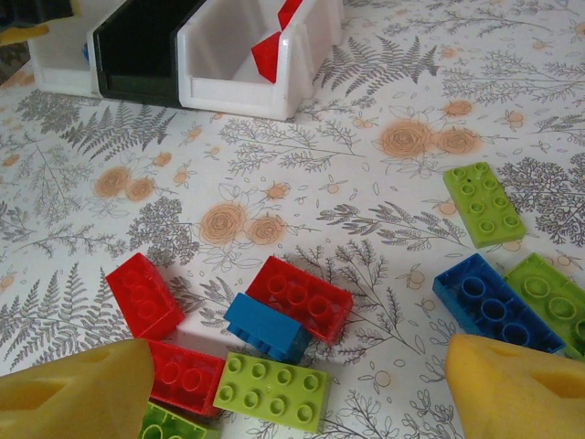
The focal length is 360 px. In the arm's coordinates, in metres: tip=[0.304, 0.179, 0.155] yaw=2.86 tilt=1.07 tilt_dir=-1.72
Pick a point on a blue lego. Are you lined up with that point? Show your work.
Blue lego: at (272, 333)
Spot straight below the gripper: (355, 417)
Offset right in the image ≈ -0.041 m
Offset up in the image ≈ 0.043 m
Image right, in the arm's axes = (cos(yaw), sin(yaw)) = (cos(2.86), sin(2.86)) = (-0.961, 0.278)
Image up, in the arm's axes = (-sin(yaw), cos(yaw)) = (-0.278, -0.961)
Move = offset right * image right + offset up * image up = -0.041 * (-0.961, 0.278) + 0.043 * (-0.278, -0.961) = (0.027, -0.053) m
New position = tip + move = (0.304, 0.179) + (0.027, -0.053) = (0.331, 0.126) m
Length of the move = sqrt(0.027^2 + (-0.053)^2) = 0.059 m
Lined up (within 0.02 m)? 0.059 >= 0.02, so no
